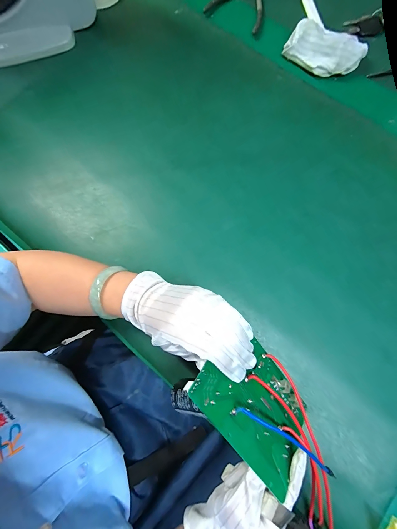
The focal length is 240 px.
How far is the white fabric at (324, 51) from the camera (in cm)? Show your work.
Edges: (288, 38), (359, 64)
Actual span ≈ 13.0 cm
Span in pixels = √((359 - 288)² + (64 - 38)²) = 76 px
Depth = focal length · actual span / span in pixels = 240 · 13.0 / 76 = 41.1 cm
